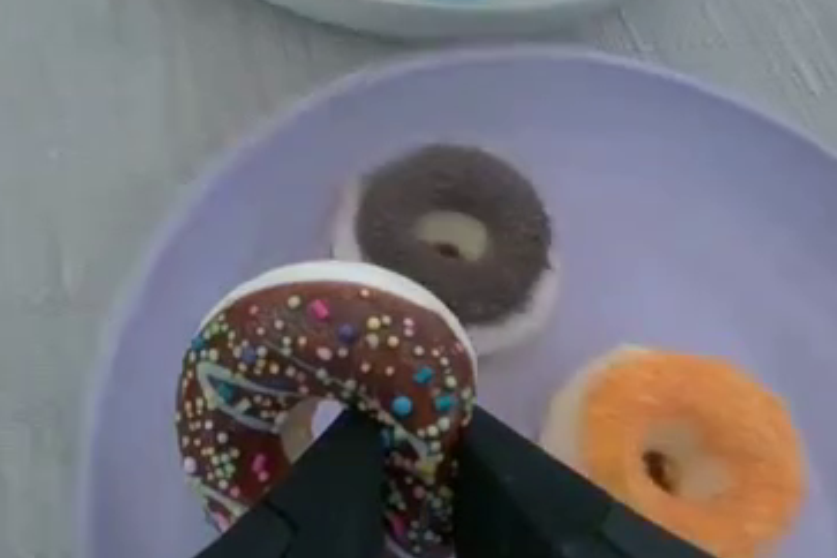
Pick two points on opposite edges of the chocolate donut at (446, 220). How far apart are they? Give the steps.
Actual span ≈ 4.9 cm
Opposite edges: (369, 174), (554, 299)
Span in pixels = √((554 − 369)² + (299 − 174)²) = 223 px
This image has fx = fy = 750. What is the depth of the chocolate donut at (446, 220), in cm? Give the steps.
Depth = focal length × actual span / span in pixels = 750 × 4.9 / 223 = 16.5 cm
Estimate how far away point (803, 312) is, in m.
0.179
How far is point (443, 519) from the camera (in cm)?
9.6
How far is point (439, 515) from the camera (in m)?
0.096
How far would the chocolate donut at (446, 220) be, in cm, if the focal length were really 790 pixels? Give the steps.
Depth = focal length × actual span / span in pixels = 790 × 4.9 / 223 = 17.4 cm
